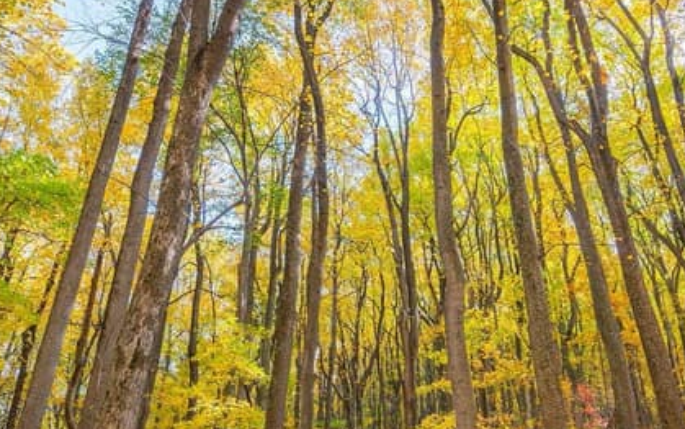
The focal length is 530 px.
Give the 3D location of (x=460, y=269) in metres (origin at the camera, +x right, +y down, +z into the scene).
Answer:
(1.94, 0.91, 8.29)

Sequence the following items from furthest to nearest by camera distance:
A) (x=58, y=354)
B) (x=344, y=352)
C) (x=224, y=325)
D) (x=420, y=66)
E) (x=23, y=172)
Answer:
(x=344, y=352)
(x=420, y=66)
(x=224, y=325)
(x=23, y=172)
(x=58, y=354)

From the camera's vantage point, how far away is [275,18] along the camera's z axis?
14.4 m

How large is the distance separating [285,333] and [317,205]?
141 inches

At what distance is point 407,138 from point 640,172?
9.33 m

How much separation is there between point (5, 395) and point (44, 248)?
9.98 metres

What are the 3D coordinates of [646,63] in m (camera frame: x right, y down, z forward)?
(7.39, -3.60, 12.34)

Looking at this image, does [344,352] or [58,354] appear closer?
[58,354]

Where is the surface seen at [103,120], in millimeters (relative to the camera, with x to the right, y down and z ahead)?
(-6843, -2639, 16982)

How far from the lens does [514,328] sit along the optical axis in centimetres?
1549

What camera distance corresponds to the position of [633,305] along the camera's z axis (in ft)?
30.2

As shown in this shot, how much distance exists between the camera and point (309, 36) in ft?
41.0

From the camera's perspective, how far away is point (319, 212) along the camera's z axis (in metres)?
11.5

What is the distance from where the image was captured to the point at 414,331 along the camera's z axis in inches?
605

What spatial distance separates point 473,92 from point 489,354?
7978 mm

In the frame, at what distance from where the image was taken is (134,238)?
9.23 m

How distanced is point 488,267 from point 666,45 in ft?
32.4

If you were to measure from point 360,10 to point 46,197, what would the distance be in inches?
338

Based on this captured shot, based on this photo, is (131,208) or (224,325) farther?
(224,325)

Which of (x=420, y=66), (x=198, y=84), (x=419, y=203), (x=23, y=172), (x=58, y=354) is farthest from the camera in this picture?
(x=419, y=203)

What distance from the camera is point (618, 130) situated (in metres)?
15.3

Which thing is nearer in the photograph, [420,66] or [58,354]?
[58,354]

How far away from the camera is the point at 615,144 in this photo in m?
15.9
